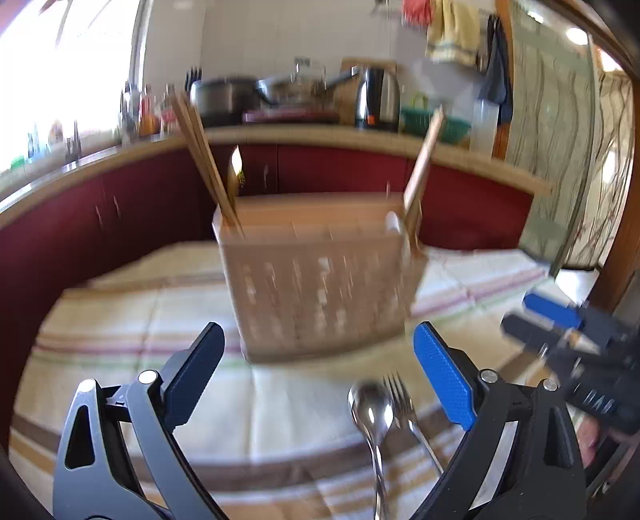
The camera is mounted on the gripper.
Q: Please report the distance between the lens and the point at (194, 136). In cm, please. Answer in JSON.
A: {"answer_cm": 14.9}
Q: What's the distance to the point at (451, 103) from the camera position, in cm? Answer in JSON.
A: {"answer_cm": 71.1}
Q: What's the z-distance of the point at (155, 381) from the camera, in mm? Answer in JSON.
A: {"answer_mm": 62}
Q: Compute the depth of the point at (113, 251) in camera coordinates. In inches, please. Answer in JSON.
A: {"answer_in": 20.8}
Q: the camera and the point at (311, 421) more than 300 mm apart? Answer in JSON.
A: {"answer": false}
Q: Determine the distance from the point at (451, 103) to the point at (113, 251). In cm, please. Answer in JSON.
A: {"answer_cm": 126.4}
